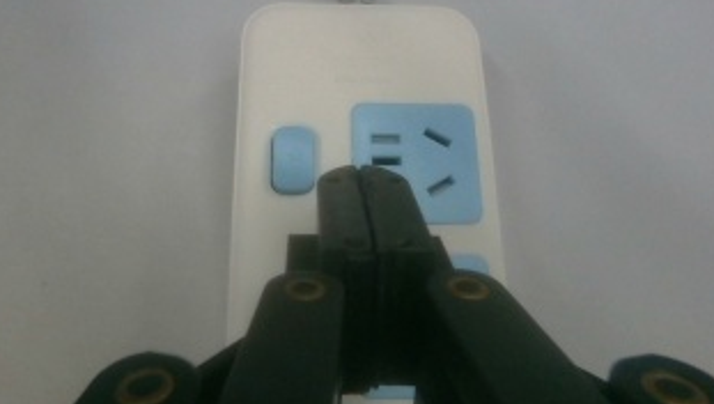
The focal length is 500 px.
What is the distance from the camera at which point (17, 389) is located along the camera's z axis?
5.45 inches

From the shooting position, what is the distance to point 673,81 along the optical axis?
189 mm

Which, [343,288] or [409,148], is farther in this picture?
[409,148]

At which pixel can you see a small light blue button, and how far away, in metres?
(292, 161), 0.134 metres

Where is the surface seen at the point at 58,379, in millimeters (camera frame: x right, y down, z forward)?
(-87, 52, 141)

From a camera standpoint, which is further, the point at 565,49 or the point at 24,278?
the point at 565,49

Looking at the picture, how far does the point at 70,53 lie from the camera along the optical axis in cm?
16.3

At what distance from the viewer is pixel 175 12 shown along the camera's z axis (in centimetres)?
17.2

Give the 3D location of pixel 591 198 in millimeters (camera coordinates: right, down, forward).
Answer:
(78, -1, 174)

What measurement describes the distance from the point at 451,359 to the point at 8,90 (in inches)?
6.68

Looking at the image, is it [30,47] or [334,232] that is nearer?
[334,232]

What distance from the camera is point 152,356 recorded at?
60 millimetres

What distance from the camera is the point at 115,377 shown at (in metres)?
0.056

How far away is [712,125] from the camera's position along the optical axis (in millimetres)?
187

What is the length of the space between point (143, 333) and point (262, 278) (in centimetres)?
4.9

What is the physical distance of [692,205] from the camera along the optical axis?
178 millimetres

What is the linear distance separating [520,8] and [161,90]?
0.135 metres

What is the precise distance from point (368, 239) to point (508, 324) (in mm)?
25
